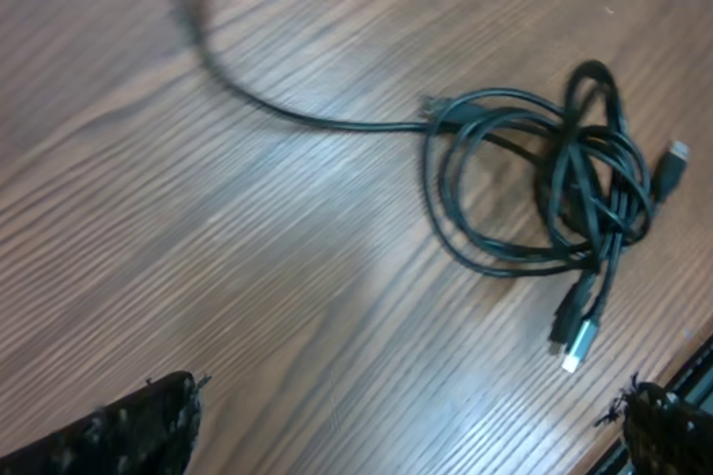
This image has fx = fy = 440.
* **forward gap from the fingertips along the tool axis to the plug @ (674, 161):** 223 millimetres.
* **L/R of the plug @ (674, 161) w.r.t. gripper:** Right.
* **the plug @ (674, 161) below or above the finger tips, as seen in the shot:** Above.
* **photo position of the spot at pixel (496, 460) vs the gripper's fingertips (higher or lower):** Lower.
